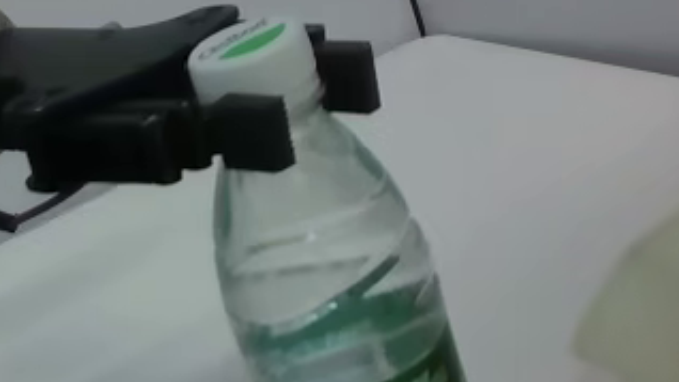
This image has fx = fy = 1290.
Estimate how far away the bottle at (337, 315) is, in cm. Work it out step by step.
Actual size ≈ 6.0 cm
Edge pixels: (240, 348), (438, 282)
Size in the image = sqrt((438 - 240)^2 + (348 - 282)^2) = 209 px
Depth = focal length * actual size / size in the image = 1290 * 6.0 / 209 = 37.0 cm
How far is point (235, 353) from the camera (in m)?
0.630
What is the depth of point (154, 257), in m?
0.773
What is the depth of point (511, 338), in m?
0.552
